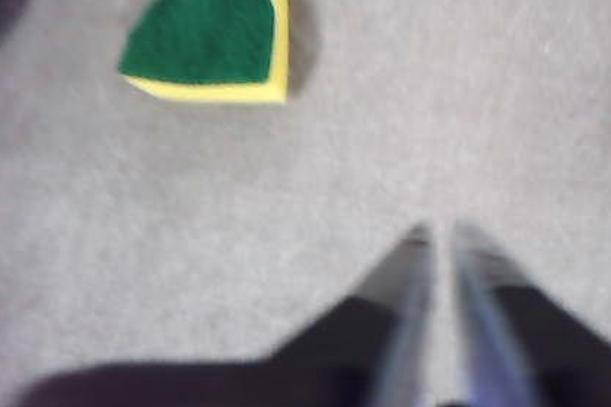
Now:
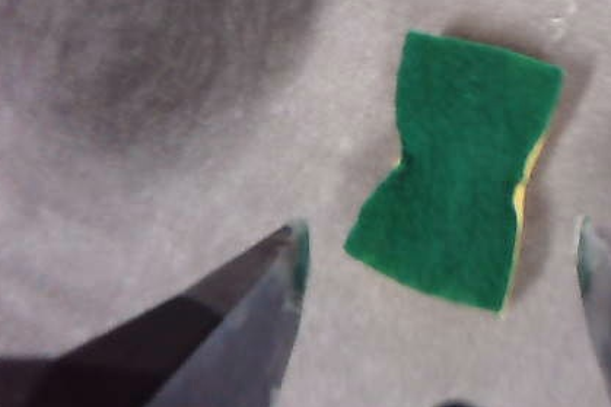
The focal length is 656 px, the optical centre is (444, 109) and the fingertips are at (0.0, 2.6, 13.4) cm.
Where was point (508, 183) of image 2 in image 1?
out of view
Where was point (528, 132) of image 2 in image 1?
out of view
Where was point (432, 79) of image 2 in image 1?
out of view
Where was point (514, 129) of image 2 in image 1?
out of view
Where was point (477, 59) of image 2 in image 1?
out of view
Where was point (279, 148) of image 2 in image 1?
[57, 22]
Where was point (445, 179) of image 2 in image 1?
out of view
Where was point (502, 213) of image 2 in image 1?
[259, 5]
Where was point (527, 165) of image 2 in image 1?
out of view
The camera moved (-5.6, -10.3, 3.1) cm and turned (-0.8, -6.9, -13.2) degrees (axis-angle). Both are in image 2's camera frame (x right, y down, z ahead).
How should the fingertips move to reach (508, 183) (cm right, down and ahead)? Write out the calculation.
In image 1: out of view, so can't triangulate
Depth by eye ≈ 26.4 cm
Right of the camera = (x - centre x) × depth / focal length = (508 - 444) × 26.4 / 656 = 2.6 cm
Down from the camera = (y - centre y) × depth / focal length = (183 - 109) × 26.4 / 656 = 3.0 cm
Offset = (right, down, depth) - fingertips = (2.6, 3.0, 26.4) - (0.0, 2.6, 13.4) = (2.6, 0.4, 13.0) cm
Would closing now pinch that exact spot? no
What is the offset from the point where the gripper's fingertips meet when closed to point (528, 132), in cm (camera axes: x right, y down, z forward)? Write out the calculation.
In image 1: out of view, so can't triangulate
Depth by eye ≈ 26.4 cm
Right of the camera = (x - centre x) × depth / focal length = (528 - 444) × 26.4 / 656 = 3.4 cm
Down from the camera = (y - centre y) × depth / focal length = (132 - 109) × 26.4 / 656 = 0.9 cm
Offset = (right, down, depth) - fingertips = (3.4, 0.9, 26.4) - (0.0, 2.6, 13.4) = (3.4, -1.7, 13.0) cm
Would closing now pinch that exact spot? no
